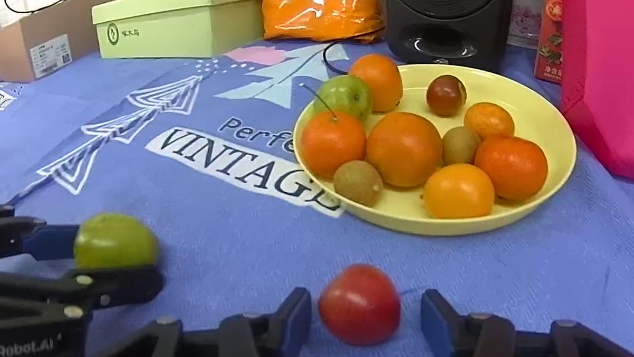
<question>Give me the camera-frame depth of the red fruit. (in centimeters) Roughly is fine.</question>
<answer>14 cm</answer>
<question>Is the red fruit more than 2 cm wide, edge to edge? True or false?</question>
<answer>True</answer>
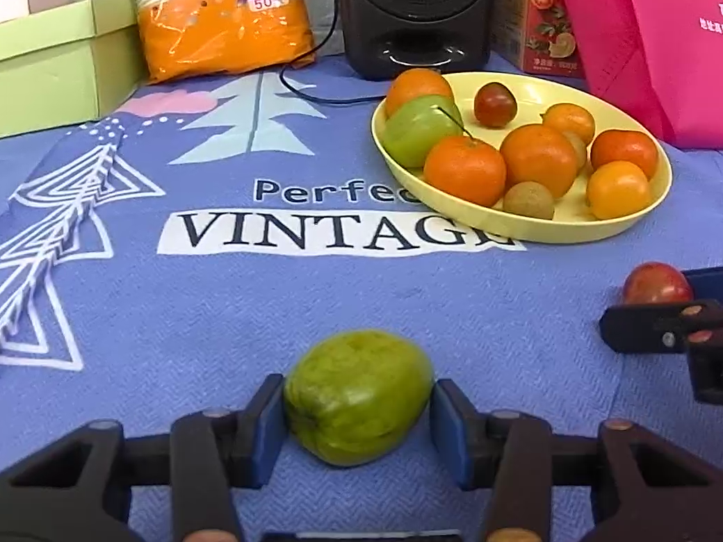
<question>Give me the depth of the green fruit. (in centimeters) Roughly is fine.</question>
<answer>13 cm</answer>
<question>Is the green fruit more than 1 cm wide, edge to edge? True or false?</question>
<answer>True</answer>
